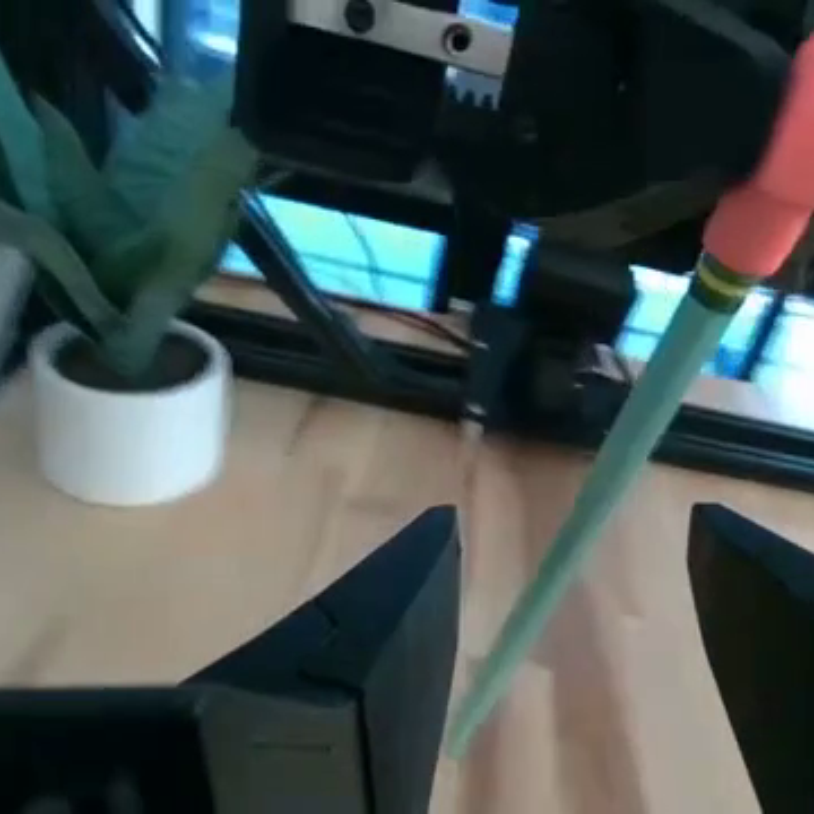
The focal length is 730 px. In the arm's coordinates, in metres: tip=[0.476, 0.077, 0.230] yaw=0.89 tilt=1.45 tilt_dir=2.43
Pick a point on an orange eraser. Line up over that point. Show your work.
Orange eraser: pixel (765, 211)
Going straight down, the gripper lands: below the image
Offset right in the image ≈ 0.013 m
Offset up in the image ≈ 0.019 m
Image right, in the arm's axes = (cos(yaw), sin(yaw)) = (cos(0.89), sin(0.89)) = (0.629, 0.777)
Image up, in the arm's axes = (-sin(yaw), cos(yaw)) = (-0.777, 0.629)
Move = offset right × image right + offset up × image up = 0.013 × (0.629, 0.777) + 0.019 × (-0.777, 0.629) = (-0.007, 0.022) m
Target = tip + move = (0.476, 0.077) + (-0.007, 0.022) = (0.469, 0.099) m
Length of the move = √((-0.007)² + 0.022²) = 0.023 m
Lined up already (within 0.02 m)? 0.023 ≥ 0.02, so no
